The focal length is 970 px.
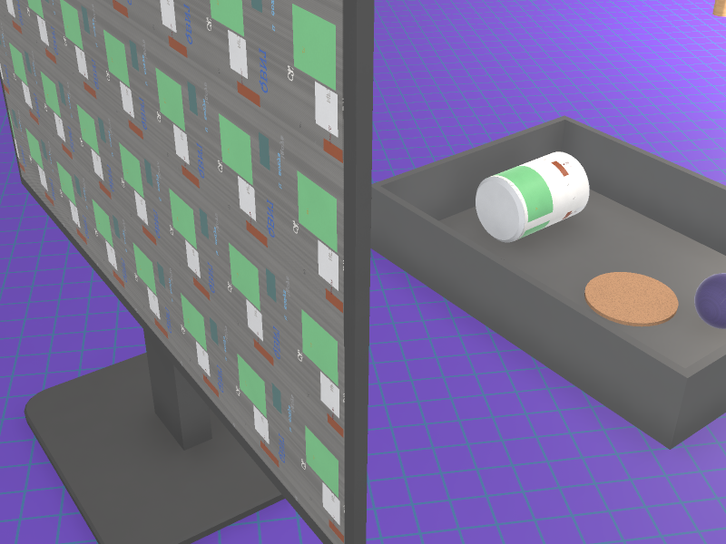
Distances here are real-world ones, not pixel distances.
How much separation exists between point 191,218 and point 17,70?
1.072ft

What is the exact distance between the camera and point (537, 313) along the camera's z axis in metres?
0.87

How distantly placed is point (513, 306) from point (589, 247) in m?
0.20

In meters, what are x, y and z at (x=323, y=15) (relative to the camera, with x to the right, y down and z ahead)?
(-0.016, -0.101, 0.383)

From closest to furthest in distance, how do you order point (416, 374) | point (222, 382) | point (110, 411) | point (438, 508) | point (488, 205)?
point (222, 382) → point (438, 508) → point (110, 411) → point (416, 374) → point (488, 205)

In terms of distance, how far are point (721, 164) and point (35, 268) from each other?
83.6 cm

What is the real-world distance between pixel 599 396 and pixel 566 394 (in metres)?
0.03

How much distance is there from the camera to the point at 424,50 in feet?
5.16

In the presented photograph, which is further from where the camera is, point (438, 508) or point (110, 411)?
point (110, 411)

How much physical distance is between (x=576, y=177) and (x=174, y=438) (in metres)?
0.53

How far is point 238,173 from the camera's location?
0.50 meters

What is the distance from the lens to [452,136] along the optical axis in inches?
51.09

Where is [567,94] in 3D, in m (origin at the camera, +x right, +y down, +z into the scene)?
(0.299, -0.259, 1.422)

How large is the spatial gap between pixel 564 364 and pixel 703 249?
28.8 centimetres

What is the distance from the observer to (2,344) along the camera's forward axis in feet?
2.97

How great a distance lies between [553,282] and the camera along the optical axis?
997mm

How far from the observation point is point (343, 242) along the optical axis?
1.401ft

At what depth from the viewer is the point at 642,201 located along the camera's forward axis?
1.11 metres

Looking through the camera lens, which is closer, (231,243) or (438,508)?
(231,243)

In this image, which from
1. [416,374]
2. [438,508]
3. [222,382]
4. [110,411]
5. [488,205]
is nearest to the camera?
[222,382]

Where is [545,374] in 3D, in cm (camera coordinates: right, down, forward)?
(16.4, 9.3, 87.5)

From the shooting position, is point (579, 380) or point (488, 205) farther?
point (488, 205)

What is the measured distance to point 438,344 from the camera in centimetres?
91.1
